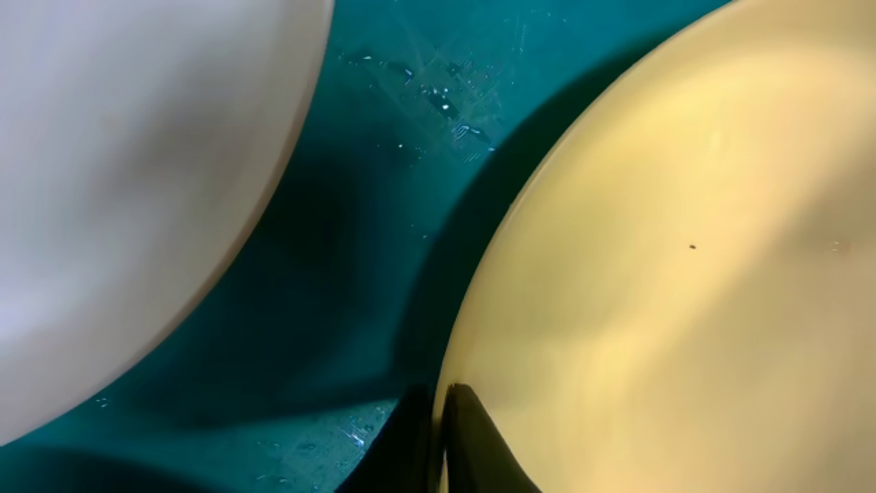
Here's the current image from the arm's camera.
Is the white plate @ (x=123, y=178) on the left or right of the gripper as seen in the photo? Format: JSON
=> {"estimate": "left"}
